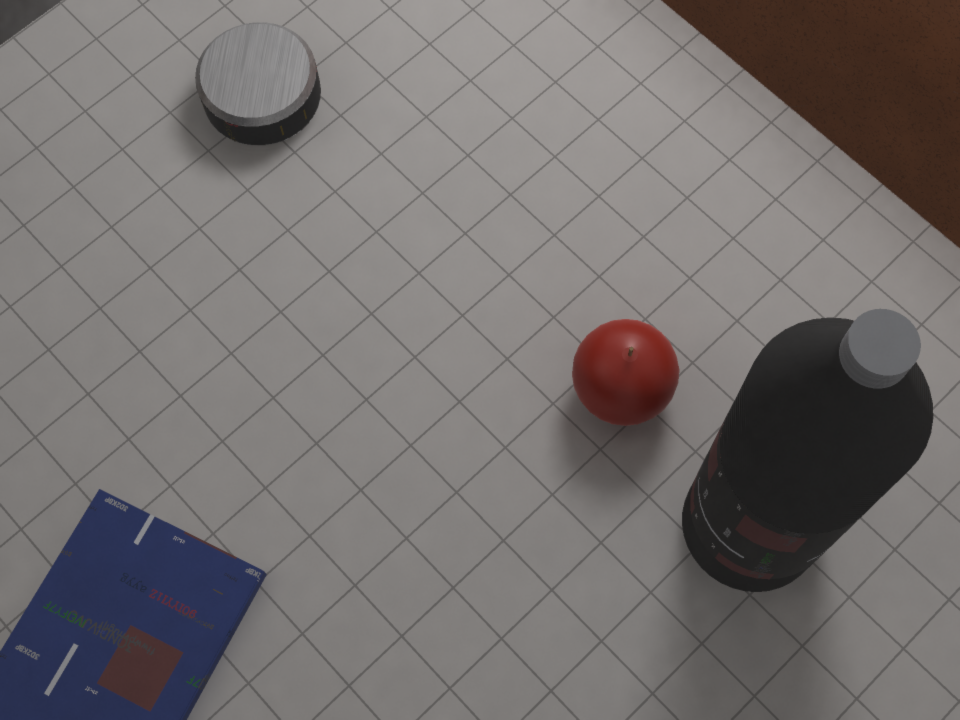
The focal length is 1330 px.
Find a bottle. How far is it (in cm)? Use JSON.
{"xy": [808, 447], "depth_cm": 59.9}
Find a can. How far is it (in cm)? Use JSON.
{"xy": [258, 83], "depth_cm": 92.3}
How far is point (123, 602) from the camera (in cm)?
81.8
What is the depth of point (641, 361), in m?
0.816
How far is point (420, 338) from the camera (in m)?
0.891
